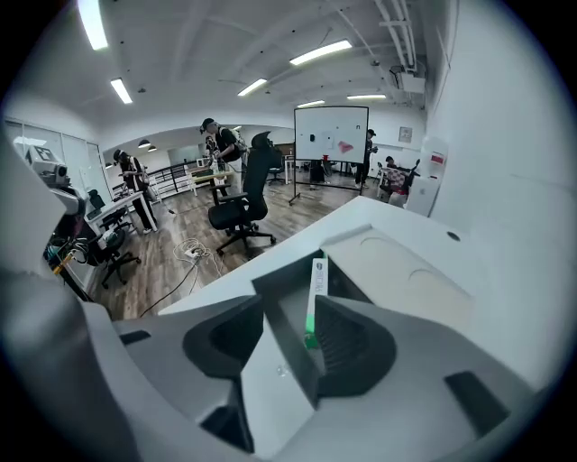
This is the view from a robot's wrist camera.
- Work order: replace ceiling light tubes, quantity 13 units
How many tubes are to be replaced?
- The work order calls for 13 units.
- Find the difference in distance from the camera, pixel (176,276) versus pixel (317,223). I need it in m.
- 0.68 m
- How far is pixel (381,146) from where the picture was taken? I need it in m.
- 3.87 m
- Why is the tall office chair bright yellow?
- The tall office chair is actually black, not yellow.
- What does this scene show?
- A wide-angle view from a gripper shows its dark fingers over a white work surface with a recessed opening holding a slim white and green object. Beyond it is a large room with a wood-look floor, office chairs, a whiteboard on a stand and several people. Long bright lights hang from the ceiling.
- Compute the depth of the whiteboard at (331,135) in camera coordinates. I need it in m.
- 1.83 m
